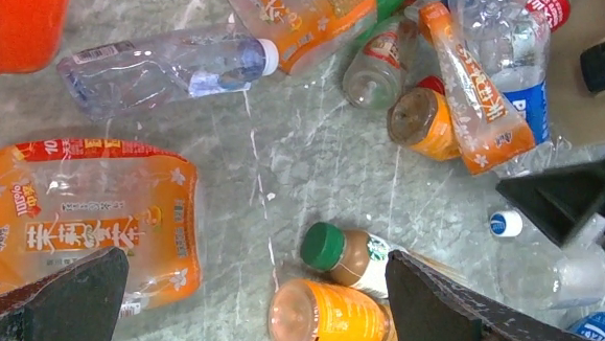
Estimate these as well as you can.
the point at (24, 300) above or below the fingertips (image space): Below.
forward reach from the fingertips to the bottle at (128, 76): 19.7 cm.
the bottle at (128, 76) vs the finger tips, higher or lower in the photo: Higher.
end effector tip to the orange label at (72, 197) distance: 18.7 cm.
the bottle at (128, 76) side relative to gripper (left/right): Left.
